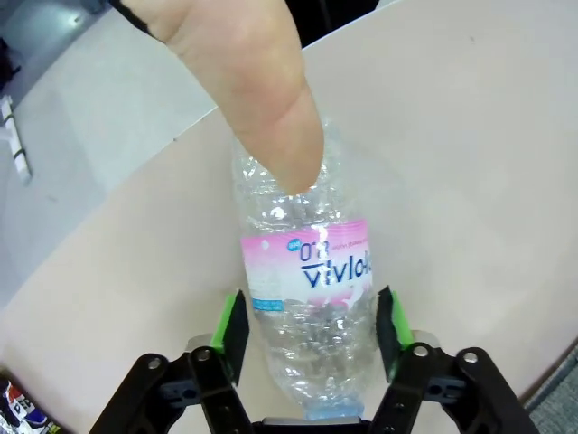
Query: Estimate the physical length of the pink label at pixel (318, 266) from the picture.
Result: 5.1 centimetres
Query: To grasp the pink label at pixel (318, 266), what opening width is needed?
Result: 2.9 centimetres
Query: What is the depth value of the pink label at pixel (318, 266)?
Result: 12.2 centimetres
